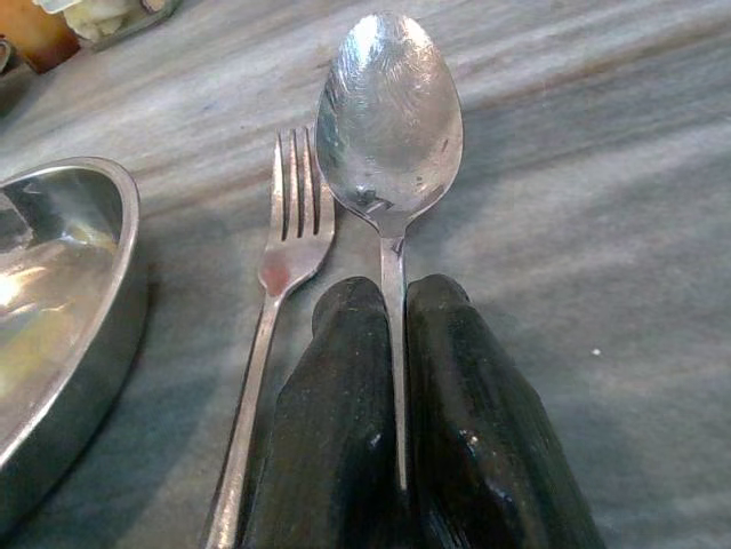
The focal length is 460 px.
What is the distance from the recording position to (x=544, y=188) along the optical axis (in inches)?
4.79

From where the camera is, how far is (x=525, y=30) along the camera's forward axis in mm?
170

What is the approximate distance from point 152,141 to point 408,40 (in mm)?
162

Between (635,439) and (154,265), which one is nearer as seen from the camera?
(635,439)

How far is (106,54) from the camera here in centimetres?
38.1

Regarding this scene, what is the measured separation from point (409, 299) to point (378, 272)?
28 mm

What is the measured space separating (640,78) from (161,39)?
34.2cm

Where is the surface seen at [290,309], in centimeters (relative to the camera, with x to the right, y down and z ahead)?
(-2.0, 1.2, 12.8)

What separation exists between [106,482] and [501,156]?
139mm

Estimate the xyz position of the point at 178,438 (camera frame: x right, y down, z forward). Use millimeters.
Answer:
(-47, 44, 116)

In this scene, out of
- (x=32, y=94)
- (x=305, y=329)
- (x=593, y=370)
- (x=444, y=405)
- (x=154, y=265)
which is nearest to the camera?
(x=444, y=405)

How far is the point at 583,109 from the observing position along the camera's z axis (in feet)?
0.44

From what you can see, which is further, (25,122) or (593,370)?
(25,122)

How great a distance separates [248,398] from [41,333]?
0.10 meters

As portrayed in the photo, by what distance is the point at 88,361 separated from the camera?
4.12 inches

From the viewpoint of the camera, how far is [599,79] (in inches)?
5.48

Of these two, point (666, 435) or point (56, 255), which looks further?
point (56, 255)

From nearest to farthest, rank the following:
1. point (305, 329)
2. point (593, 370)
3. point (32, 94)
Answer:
point (593, 370) → point (305, 329) → point (32, 94)

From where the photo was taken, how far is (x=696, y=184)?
0.10 m

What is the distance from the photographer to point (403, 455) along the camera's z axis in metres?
0.08

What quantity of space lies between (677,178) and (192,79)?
0.850ft

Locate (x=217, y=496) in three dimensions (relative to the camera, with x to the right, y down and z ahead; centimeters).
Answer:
(-3.1, 5.0, 9.9)

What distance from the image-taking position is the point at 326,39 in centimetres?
23.7
